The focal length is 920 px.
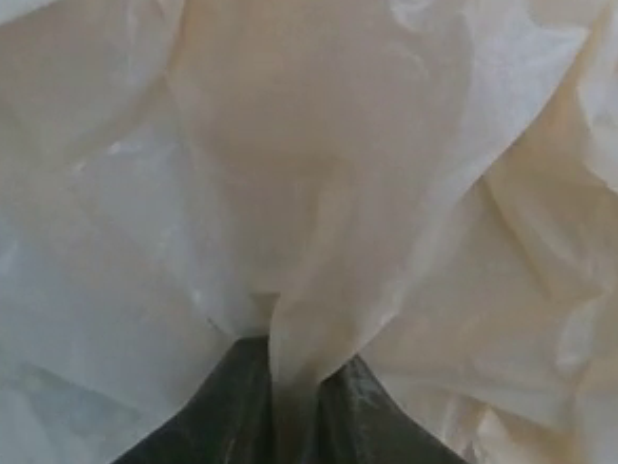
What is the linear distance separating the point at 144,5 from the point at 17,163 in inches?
1.20

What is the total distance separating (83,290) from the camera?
143 millimetres

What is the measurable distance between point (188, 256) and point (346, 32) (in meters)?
0.042

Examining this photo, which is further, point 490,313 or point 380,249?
point 490,313

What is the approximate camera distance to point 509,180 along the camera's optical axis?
144 mm

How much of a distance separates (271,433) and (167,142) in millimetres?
45

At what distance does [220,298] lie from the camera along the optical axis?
14.2cm

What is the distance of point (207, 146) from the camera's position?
0.136 metres

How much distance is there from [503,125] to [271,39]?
1.35 inches

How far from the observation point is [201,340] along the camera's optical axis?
0.146 metres

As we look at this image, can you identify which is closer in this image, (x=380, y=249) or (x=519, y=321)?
(x=380, y=249)

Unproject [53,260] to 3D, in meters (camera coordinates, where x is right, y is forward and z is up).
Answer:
(-0.039, 0.141, -0.004)

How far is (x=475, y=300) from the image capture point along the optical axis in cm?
15.3

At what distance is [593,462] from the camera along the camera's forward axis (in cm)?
16.1

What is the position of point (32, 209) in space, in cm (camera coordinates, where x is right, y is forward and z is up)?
(-4.2, 13.7, 0.3)

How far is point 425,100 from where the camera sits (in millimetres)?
123
